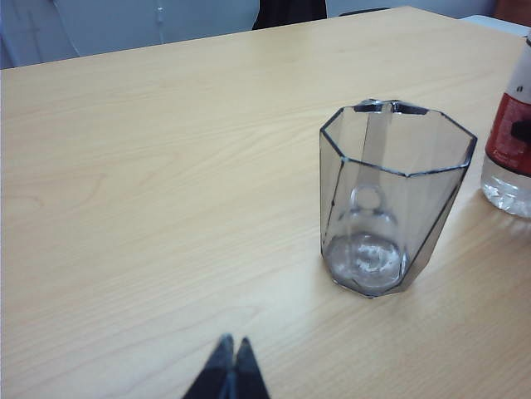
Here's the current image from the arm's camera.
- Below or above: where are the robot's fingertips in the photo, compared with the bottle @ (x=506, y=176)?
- The robot's fingertips appear below the bottle @ (x=506, y=176) in the photo.
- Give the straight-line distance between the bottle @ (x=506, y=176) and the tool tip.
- Around 0.285m, I'd say.
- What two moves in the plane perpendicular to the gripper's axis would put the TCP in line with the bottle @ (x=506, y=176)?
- You'd move 0.191m right and 0.048m down.
